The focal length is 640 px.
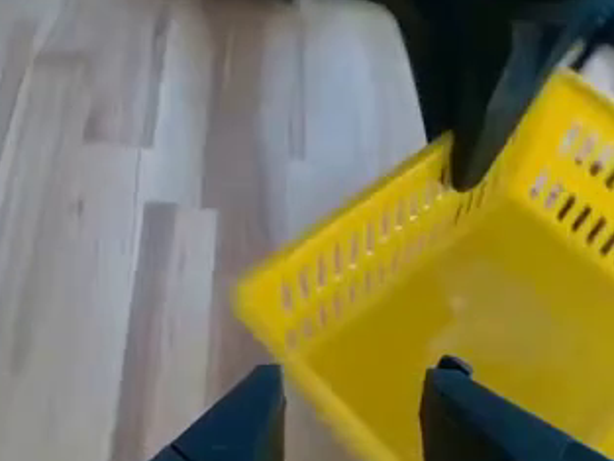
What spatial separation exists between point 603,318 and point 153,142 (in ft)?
0.926

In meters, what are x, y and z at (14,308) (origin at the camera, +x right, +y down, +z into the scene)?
(-0.155, 0.042, 0.331)

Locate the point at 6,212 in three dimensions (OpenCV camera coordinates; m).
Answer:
(-0.171, -0.010, 0.360)

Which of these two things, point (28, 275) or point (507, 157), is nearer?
point (507, 157)

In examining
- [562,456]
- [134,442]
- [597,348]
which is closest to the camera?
[562,456]

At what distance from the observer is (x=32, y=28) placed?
0.436 metres

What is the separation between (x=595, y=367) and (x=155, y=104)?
311 millimetres

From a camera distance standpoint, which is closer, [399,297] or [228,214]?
[399,297]

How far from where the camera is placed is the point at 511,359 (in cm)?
24.2

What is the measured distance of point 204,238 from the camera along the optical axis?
38.1 cm

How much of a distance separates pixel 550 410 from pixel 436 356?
0.045m

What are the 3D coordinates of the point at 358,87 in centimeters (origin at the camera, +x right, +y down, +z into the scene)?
(3.7, -10.4, 47.9)

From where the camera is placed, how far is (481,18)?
212 mm

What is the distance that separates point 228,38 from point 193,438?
0.435 meters

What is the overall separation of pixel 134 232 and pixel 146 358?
0.257 ft

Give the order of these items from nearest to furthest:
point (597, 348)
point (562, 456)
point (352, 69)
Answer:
1. point (562, 456)
2. point (597, 348)
3. point (352, 69)

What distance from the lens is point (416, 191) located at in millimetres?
231

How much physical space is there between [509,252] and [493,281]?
16 millimetres

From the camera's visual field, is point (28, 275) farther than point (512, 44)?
Yes

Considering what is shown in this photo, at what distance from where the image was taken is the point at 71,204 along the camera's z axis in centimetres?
37.2

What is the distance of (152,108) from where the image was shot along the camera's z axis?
0.423 meters

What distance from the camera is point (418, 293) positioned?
0.256 meters

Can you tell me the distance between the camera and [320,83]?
471mm
